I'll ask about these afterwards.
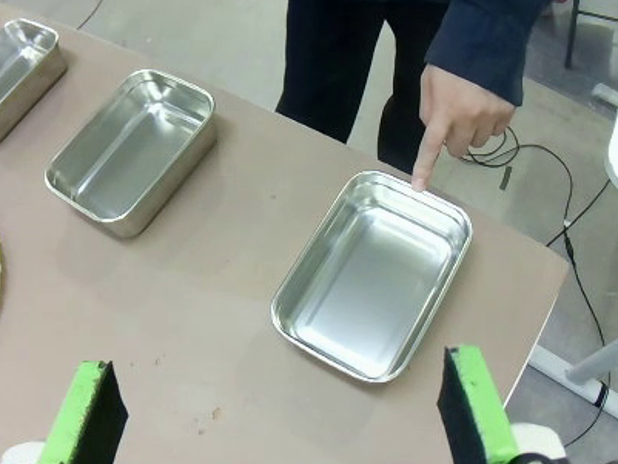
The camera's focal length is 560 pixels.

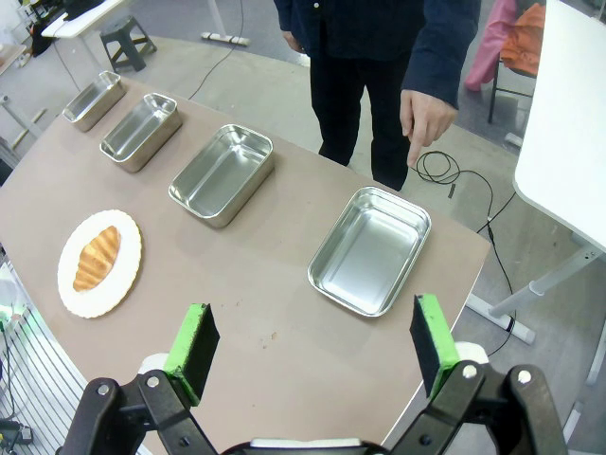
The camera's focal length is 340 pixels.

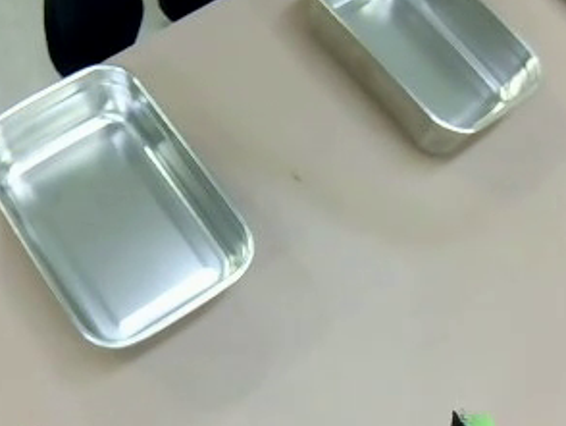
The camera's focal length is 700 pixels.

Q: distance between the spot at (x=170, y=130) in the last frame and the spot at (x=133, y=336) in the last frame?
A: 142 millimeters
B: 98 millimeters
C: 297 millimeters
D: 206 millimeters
A
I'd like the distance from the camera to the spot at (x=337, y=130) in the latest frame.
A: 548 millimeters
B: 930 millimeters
A
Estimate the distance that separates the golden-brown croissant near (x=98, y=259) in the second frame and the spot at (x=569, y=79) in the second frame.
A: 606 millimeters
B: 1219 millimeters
B
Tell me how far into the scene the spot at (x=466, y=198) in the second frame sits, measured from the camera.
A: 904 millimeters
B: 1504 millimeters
B
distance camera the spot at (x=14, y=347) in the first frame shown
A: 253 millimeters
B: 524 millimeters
B
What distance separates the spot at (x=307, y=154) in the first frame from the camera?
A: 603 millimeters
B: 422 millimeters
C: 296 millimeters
A
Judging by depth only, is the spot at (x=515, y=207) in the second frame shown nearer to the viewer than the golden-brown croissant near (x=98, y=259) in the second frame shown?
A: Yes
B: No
B
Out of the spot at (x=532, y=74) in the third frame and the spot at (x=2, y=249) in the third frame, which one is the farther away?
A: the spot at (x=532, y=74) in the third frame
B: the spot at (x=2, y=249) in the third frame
A
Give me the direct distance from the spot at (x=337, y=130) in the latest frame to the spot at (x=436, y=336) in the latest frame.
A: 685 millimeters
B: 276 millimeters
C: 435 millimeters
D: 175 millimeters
D
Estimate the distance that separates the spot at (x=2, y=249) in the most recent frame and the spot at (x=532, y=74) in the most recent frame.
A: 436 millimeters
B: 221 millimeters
A
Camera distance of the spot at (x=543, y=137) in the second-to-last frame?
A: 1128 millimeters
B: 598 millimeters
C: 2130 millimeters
B
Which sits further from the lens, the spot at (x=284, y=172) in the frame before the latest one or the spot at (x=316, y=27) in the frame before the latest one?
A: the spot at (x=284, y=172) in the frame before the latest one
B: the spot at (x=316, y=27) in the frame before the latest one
B
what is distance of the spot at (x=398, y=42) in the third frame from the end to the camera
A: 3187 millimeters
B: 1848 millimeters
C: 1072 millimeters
C
